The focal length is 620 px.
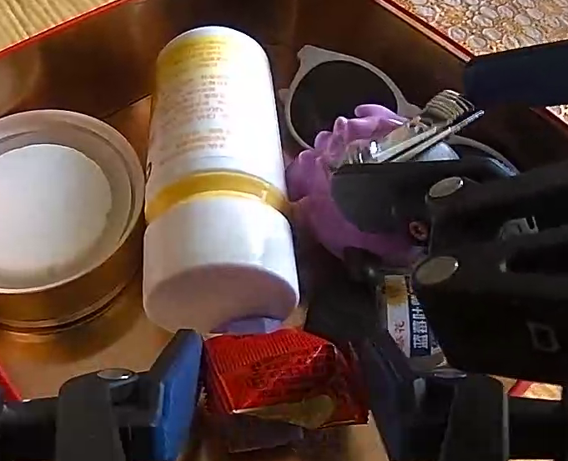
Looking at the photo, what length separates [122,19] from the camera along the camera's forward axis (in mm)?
209

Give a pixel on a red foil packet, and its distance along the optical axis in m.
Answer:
(282,378), 0.141 m

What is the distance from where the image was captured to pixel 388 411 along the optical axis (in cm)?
10.7

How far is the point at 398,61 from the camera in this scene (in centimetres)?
23.2

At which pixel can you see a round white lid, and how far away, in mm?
[36, 212], 190 mm

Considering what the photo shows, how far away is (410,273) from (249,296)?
55 mm

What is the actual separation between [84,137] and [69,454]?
0.499 feet

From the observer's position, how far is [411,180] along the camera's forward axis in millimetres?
136

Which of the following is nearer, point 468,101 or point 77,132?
point 468,101

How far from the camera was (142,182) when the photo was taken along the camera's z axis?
193 mm

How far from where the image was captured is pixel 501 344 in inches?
3.60

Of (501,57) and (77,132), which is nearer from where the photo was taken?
(501,57)

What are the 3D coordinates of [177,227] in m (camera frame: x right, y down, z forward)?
(-0.029, -0.001, 0.166)

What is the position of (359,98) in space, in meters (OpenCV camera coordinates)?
(0.028, -0.050, 0.232)

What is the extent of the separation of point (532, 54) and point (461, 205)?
0.077 metres

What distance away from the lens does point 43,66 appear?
19.9 centimetres

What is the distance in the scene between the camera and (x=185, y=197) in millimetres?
172

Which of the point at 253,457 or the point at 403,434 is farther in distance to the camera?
the point at 253,457

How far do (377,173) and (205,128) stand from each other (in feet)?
0.209

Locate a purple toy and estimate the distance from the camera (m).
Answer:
[314,183], 0.190 m
